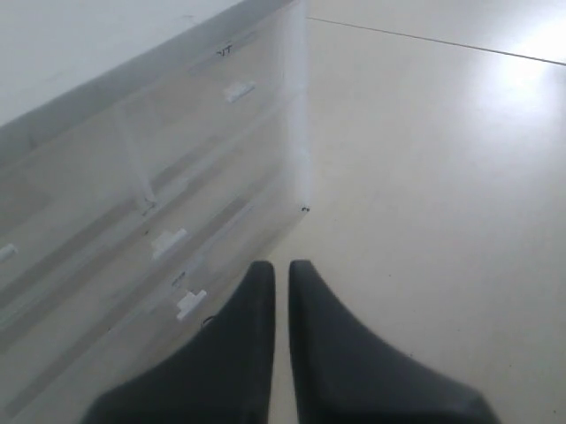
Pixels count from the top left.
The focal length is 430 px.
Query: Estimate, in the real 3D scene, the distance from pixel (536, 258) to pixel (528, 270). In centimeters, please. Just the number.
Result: 1.7
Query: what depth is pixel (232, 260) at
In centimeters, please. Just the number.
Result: 39.6
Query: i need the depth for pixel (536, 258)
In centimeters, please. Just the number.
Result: 39.2
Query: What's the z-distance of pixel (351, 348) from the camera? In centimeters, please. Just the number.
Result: 7.2
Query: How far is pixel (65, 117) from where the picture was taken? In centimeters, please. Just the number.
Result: 21.1
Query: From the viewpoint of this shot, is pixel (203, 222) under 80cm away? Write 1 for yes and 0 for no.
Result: 1
